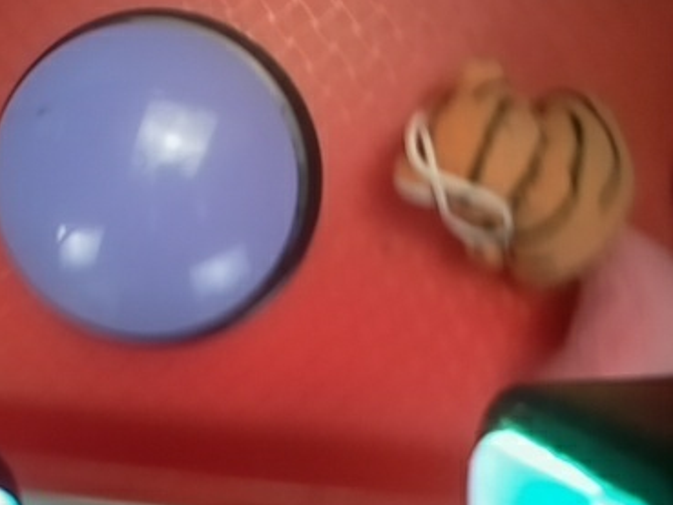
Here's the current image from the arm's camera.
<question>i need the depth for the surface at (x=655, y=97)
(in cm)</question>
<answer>approximately 18.4 cm</answer>
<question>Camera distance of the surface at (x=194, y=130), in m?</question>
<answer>approximately 0.131 m</answer>
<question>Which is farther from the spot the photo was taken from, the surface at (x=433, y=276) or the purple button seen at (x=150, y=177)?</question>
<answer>the surface at (x=433, y=276)</answer>
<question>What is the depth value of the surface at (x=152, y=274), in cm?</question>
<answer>approximately 13.4 cm</answer>
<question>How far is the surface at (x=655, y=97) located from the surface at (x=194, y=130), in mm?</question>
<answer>approximately 137 mm</answer>
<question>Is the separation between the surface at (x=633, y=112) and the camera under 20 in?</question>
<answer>yes</answer>
